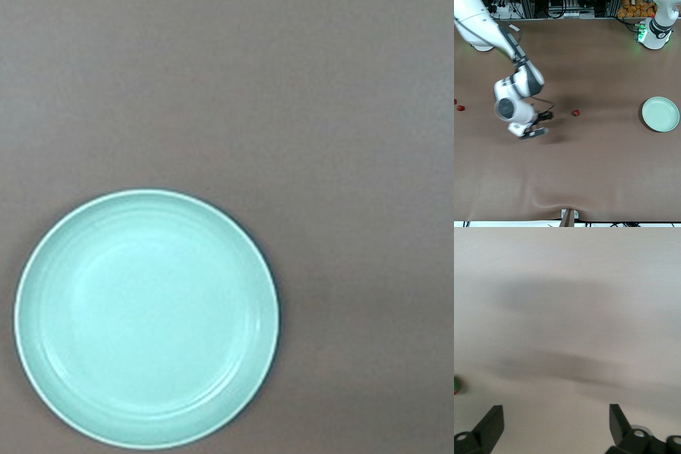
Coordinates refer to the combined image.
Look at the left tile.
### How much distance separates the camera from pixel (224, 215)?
approximately 60.2 cm

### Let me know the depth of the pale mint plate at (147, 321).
approximately 61.7 cm

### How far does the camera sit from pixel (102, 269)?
approximately 61.2 cm

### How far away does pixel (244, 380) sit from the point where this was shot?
approximately 61.5 cm

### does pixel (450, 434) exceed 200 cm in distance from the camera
no

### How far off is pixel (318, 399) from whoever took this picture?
approximately 63.9 cm

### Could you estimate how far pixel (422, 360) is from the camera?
approximately 64.5 cm

